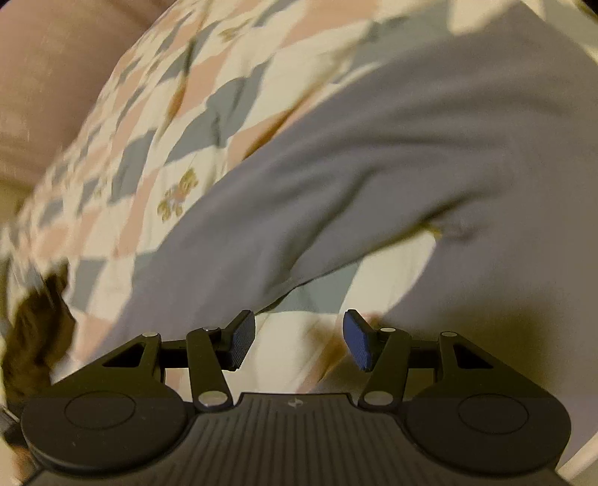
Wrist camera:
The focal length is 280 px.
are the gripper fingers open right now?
Yes, they're apart
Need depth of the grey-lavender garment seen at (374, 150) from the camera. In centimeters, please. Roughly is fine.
Approximately 20 cm.
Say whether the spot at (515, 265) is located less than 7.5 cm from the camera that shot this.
No.
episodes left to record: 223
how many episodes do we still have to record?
There are 223 episodes left to record.
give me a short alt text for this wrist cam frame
Gripper above fabric on a patterned bed
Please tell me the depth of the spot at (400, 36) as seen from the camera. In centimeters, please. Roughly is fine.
Approximately 23 cm.
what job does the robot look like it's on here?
Probably handling or folding laundry
